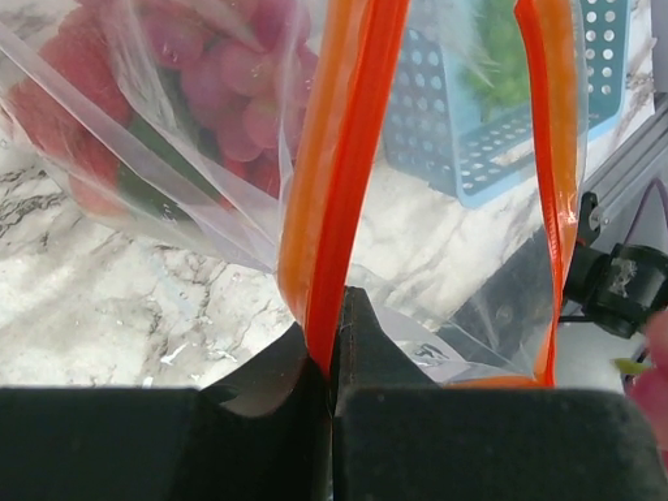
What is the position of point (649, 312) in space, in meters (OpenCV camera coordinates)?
(0.287, 0.057, 0.447)

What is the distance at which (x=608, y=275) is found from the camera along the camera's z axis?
48.1cm

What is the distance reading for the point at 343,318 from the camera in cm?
11.6

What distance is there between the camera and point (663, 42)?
607 mm

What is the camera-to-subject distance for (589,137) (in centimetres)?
40.7

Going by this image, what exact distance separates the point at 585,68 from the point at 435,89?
19.8cm

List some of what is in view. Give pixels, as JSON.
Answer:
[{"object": "orange zipper", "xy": [345, 111]}]

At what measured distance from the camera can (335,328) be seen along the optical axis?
99mm

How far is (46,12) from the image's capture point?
0.732 feet

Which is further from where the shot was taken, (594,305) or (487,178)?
(594,305)

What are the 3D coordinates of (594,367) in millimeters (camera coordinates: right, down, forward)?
(389, 175, 740)

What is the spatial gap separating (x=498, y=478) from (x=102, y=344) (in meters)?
0.33

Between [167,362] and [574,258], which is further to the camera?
[574,258]

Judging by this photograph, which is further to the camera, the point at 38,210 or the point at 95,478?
the point at 38,210

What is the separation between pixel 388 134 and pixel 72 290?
0.770 feet

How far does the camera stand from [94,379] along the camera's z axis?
0.32 metres

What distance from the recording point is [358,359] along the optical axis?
91 millimetres

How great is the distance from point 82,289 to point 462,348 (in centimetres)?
37.4
